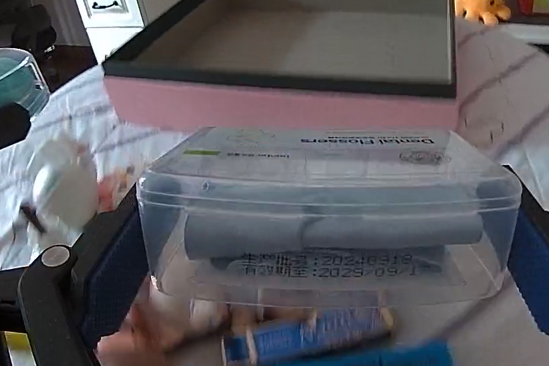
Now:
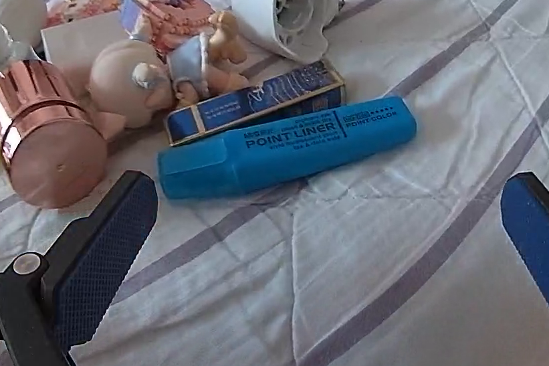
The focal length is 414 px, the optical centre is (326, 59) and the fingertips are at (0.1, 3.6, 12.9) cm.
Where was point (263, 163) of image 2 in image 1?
out of view
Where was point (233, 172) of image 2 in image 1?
out of view
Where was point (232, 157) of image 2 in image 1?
out of view
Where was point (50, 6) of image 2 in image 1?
[104, 176]
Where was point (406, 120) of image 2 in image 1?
out of view
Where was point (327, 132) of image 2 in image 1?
out of view
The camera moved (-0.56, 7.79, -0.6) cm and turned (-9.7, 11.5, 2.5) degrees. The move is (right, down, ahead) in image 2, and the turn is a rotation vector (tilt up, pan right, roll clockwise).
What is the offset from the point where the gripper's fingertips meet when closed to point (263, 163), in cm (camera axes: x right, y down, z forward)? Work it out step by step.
Match in image 1: out of view, so can't triangulate
Depth ≈ 14.5 cm
Right of the camera = (x − centre x) × depth / focal length = (263 − 326) × 14.5 / 414 = -2.2 cm
Down from the camera = (y − centre y) × depth / focal length = (163 − 59) × 14.5 / 414 = 3.6 cm
From the fingertips = (right, down, depth) − fingertips = (-2.2, 3.6, 14.5) − (0.1, 3.6, 12.9) = (-2.3, 0.0, 1.6) cm
Between the fingers? no
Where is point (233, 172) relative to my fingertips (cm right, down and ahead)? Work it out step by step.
Match in image 1: out of view, so can't triangulate
Depth ≈ 14.2 cm
Right of the camera ≈ -3.3 cm
Down from the camera ≈ 4.0 cm
From the fingertips = (right, down, depth) − fingertips = (-3.3, 4.0, 14.2) − (0.1, 3.6, 12.9) = (-3.4, 0.4, 1.3) cm
Between the fingers? maybe
